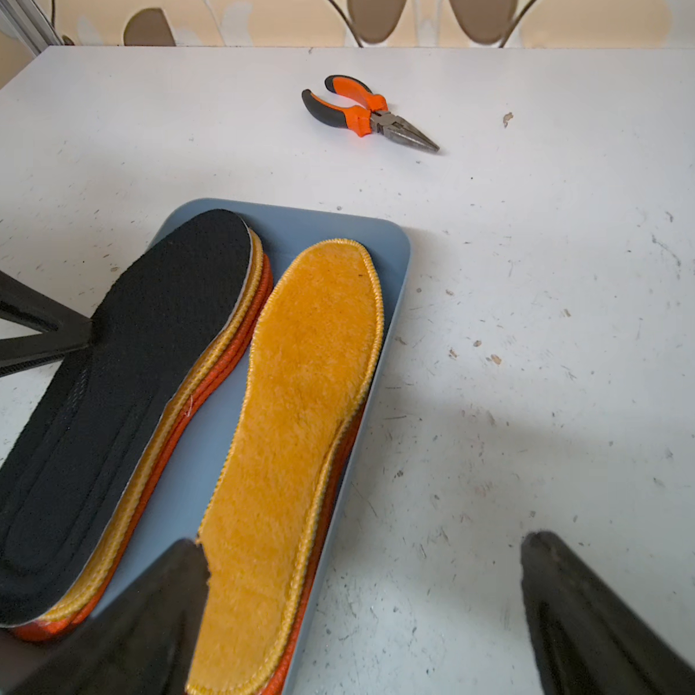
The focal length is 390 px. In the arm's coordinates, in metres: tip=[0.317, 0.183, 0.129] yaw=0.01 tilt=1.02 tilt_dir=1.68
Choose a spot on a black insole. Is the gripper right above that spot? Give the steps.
Black insole: at (48, 505)
Spot straight below the gripper: (395, 581)
Error right in the picture ≈ -0.180 m
Error up in the picture ≈ 0.030 m
Picture right, in the arm's axes = (cos(yaw), sin(yaw)) = (cos(0.01), sin(0.01)) = (1.000, 0.010)
Picture up, in the arm's axes = (-sin(yaw), cos(yaw)) = (-0.010, 1.000)
Move = error right × picture right + error up × picture up = -0.180 × (1.000, 0.010) + 0.030 × (-0.010, 1.000) = (-0.180, 0.028) m
New position = tip + move = (0.317, 0.183) + (-0.180, 0.028) = (0.137, 0.211) m
Length of the move = √((-0.180)² + 0.028²) = 0.182 m
Lined up (within 0.02 m)? 0.182 ≥ 0.02, so no
